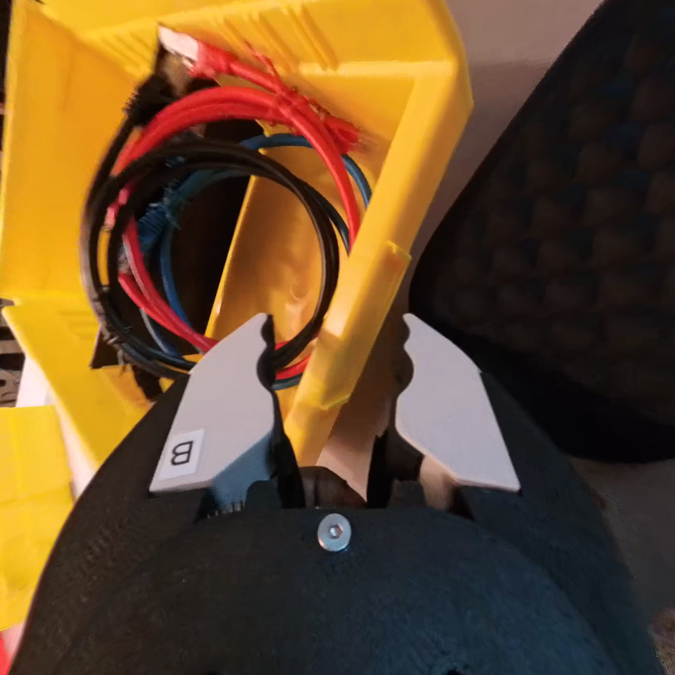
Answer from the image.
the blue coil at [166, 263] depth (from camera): 17 cm
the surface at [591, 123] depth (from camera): 10 cm
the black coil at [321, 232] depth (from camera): 14 cm
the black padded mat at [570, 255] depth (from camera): 11 cm
